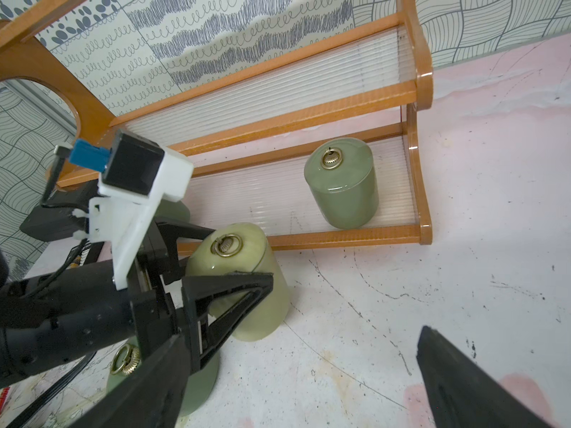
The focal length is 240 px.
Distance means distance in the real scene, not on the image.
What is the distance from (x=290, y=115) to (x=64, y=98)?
0.384 metres

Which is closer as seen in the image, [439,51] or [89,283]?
[89,283]

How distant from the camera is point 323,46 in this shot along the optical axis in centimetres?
27.5

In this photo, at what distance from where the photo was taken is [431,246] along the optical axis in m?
0.260

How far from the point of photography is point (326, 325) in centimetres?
26.3

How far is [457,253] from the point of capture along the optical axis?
245mm

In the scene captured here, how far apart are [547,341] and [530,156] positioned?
0.199 meters

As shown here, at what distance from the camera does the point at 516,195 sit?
251 millimetres

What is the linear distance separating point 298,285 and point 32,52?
46.5 cm

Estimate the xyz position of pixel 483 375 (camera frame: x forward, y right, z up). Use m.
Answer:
(0.065, 0.056, -0.043)

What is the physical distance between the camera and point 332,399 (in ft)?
0.741

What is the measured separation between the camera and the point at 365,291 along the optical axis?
264 millimetres

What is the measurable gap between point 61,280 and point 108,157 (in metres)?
0.084

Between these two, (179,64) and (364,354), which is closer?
(364,354)

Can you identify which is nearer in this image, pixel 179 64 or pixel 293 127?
pixel 293 127

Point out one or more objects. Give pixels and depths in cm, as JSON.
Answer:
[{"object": "shelf", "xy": [295, 119], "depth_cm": 21.4}, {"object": "cream canister", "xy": [259, 260], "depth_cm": 21.2}]

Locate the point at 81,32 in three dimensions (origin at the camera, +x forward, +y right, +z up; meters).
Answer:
(0.524, -0.424, 0.353)

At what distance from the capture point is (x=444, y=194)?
0.286 meters
